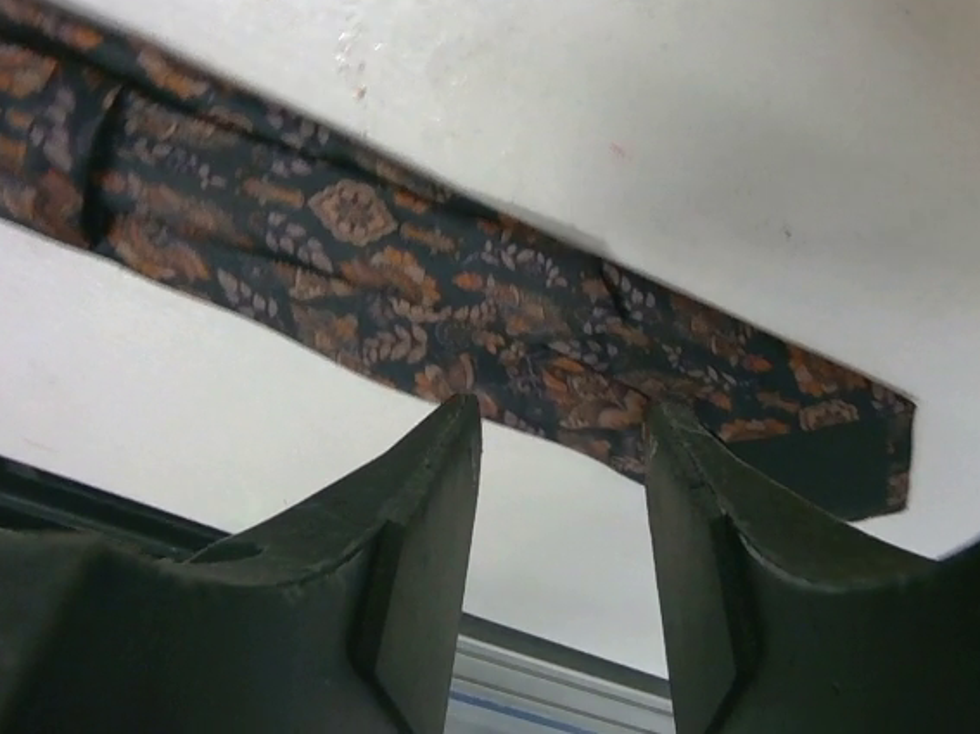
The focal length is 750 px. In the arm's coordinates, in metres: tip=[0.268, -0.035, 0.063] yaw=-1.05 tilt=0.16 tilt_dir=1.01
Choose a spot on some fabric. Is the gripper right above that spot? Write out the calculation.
Fabric: at (23, 111)
Where the gripper would land: (576, 266)
Offset right in the picture: about -0.119 m
Offset up in the picture: about 0.040 m
Picture right, in the arm's axes = (cos(yaw), sin(yaw)) = (cos(-1.05), sin(-1.05)) = (0.498, -0.867)
Picture up, in the arm's axes = (-sin(yaw), cos(yaw)) = (0.867, 0.498)
Move = offset right * picture right + offset up * picture up = -0.119 * (0.498, -0.867) + 0.040 * (0.867, 0.498) = (-0.025, 0.123) m
Goal = tip + move = (0.268, -0.035) + (-0.025, 0.123) = (0.243, 0.088) m
Distance to move = sqrt((-0.025)^2 + 0.123^2) = 0.126 m
Lined up (within 0.02 m)? 0.126 >= 0.02, so no
